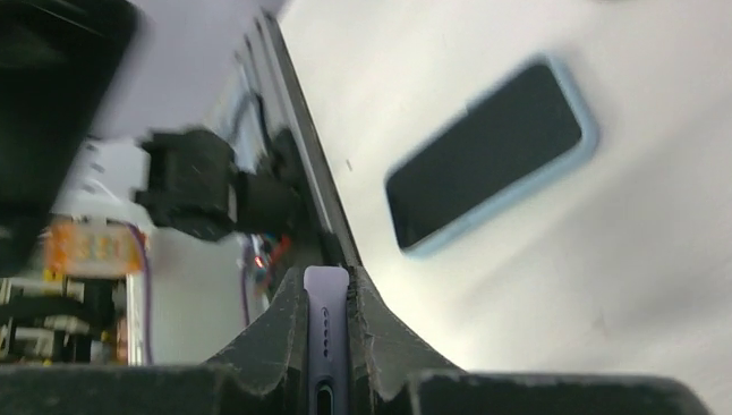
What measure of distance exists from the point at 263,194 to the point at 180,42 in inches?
13.18

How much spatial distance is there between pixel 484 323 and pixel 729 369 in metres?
0.122

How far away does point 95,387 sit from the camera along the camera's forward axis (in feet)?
0.106

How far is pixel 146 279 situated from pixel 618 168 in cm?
77.2

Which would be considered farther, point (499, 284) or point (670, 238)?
point (499, 284)

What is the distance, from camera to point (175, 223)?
39.9cm

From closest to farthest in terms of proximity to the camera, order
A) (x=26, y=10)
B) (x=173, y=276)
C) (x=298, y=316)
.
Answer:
(x=298, y=316)
(x=26, y=10)
(x=173, y=276)

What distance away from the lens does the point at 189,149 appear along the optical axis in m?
0.400

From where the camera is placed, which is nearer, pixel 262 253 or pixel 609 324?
pixel 609 324

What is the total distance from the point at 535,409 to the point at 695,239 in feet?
0.785

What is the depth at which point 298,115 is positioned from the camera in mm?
533

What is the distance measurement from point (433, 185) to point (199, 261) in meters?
0.432

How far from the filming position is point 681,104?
245mm

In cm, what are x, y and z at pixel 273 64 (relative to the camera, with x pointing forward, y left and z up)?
(59.7, 11.3, 17.5)

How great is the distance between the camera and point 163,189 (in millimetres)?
382

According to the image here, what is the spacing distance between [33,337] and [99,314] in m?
0.342

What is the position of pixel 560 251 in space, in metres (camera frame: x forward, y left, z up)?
(0.276, -0.107, -0.024)

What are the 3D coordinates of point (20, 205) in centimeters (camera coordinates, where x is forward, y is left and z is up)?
(16.2, 12.0, 0.1)

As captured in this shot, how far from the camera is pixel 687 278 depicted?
0.228m

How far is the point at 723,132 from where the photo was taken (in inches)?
9.03

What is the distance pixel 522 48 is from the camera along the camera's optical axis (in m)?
0.321

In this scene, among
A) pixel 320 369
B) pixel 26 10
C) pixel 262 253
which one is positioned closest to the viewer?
pixel 320 369

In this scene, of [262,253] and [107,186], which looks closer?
[107,186]
